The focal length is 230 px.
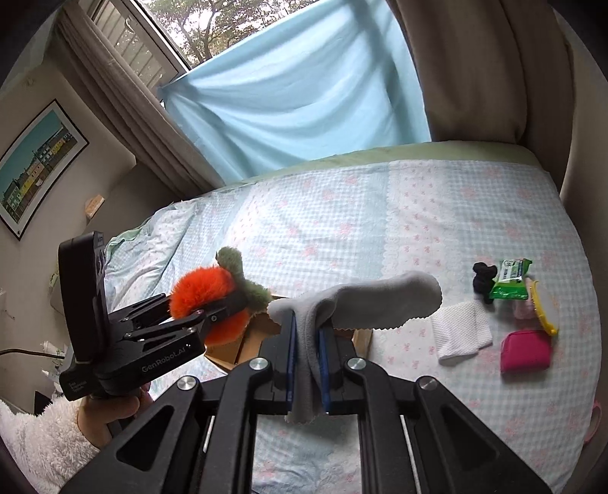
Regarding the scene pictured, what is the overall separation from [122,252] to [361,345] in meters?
1.250

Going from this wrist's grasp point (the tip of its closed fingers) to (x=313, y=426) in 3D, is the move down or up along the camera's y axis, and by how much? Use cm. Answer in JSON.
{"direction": "down", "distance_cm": 28.0}

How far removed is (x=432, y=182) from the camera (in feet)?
1.804

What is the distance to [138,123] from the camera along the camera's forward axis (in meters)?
0.864

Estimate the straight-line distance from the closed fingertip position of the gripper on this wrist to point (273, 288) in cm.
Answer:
49.1

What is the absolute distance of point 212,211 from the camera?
1045 millimetres

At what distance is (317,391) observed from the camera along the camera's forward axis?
0.103 m

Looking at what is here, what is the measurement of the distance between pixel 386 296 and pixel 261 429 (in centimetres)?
45.8

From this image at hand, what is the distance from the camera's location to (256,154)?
4.023 ft

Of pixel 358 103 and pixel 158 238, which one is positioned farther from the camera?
pixel 158 238

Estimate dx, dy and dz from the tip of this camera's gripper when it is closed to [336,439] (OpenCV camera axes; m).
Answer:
(0.057, 0.290, 0.200)

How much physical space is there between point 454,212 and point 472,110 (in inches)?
15.46

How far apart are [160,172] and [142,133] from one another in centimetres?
30.8

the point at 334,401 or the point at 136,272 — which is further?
the point at 136,272

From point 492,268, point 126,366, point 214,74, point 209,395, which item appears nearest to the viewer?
point 209,395

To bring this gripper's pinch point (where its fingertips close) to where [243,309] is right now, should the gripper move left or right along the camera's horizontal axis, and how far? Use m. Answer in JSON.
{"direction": "left", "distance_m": 0.056}

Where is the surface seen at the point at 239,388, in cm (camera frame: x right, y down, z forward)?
(-2.0, 3.9, 6.2)

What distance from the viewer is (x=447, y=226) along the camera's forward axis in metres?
0.464

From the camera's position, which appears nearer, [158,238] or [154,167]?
[158,238]

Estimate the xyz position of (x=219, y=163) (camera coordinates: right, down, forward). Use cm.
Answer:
(-54.4, -60.9, 132.4)

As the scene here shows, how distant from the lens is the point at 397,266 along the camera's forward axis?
0.482 metres

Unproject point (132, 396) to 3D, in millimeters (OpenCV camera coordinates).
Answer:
(-138, 110, 123)

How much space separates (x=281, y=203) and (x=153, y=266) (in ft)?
2.275

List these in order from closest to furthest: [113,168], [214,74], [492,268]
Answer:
[492,268]
[214,74]
[113,168]

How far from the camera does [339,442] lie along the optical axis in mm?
324

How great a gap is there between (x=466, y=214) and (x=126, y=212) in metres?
1.650

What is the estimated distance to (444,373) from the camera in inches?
12.57
